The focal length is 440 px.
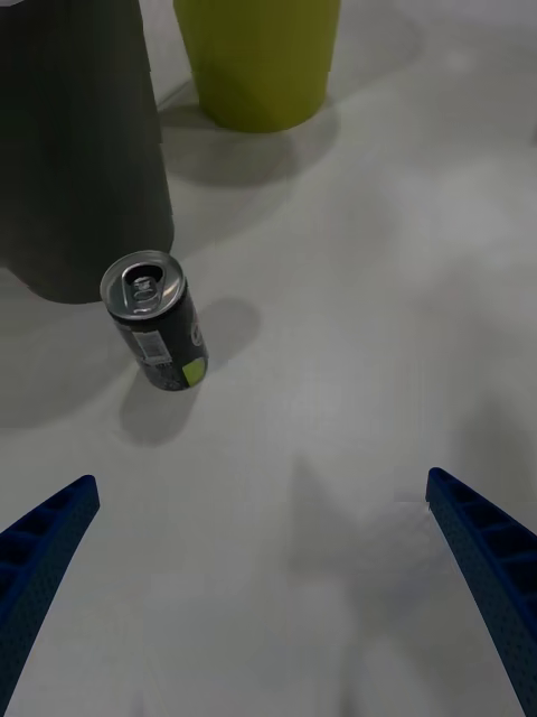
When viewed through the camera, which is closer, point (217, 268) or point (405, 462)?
point (405, 462)

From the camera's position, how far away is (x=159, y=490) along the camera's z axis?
0.310 m

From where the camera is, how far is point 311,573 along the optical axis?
0.926 ft

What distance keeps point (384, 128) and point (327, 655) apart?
509 millimetres

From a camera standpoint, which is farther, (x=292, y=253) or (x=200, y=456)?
(x=292, y=253)

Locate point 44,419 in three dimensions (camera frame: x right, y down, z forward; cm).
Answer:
(-17.2, 4.5, 33.7)

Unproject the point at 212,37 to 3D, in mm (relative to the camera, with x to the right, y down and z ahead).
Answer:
(-53, -310, 418)

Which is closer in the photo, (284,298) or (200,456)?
(200,456)

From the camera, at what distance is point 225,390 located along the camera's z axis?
13.59 inches

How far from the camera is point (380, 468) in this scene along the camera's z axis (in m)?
0.312

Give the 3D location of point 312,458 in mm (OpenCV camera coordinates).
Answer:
(33, 70, 317)

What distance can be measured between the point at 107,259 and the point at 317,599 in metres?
0.290

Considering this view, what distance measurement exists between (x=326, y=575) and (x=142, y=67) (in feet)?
1.139

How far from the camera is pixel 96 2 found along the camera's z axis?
216 millimetres

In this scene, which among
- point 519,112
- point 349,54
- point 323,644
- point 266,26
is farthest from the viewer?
point 349,54

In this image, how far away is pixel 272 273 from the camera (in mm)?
399

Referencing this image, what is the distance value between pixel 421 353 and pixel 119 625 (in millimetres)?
289

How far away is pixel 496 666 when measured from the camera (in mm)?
256

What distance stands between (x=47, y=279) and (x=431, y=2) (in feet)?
2.215

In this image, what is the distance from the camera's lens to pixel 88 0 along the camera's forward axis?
0.695ft

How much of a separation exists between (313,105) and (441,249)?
234mm

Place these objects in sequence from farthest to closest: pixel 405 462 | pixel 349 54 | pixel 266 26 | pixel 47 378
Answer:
pixel 349 54 → pixel 266 26 → pixel 47 378 → pixel 405 462

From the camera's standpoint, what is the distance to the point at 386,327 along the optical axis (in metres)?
0.369
